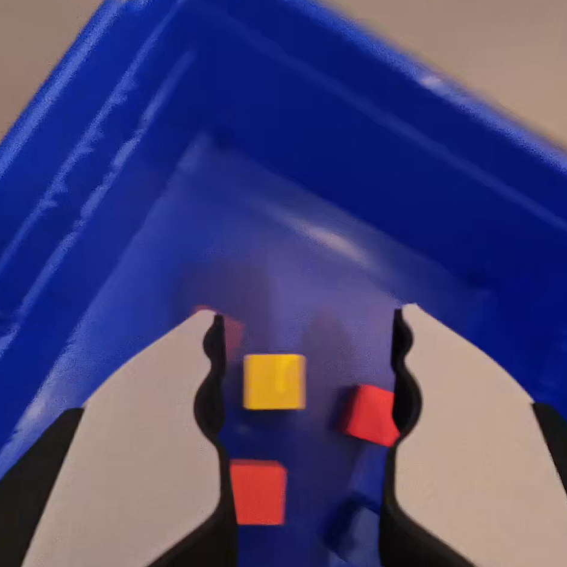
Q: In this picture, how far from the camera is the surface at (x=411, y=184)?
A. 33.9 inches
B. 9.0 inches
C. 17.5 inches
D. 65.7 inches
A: B
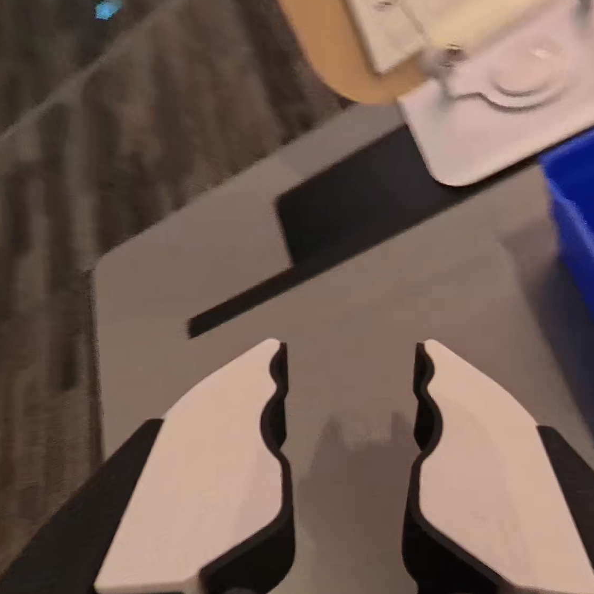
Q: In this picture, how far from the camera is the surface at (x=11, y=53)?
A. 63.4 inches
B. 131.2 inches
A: B
